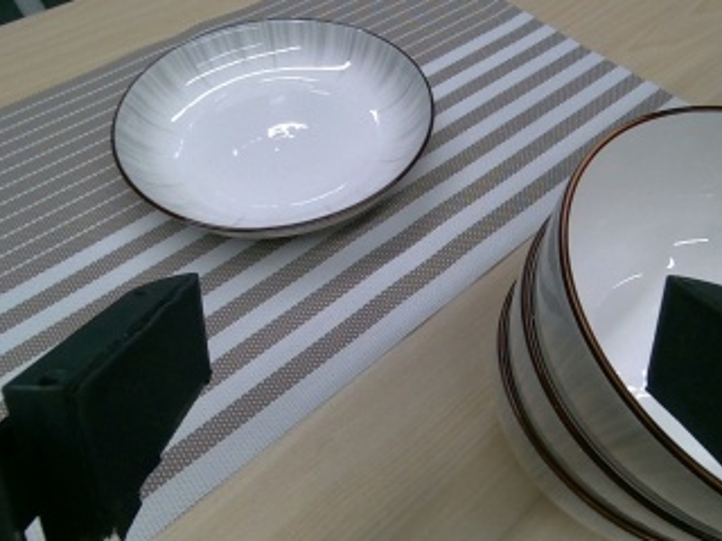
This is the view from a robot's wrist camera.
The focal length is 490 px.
depth of the point at (219,436) = 214 mm.
which nearer the point at (102,370) or the point at (558,262) = The point at (102,370).
depth at the point at (592,183) = 133 mm.
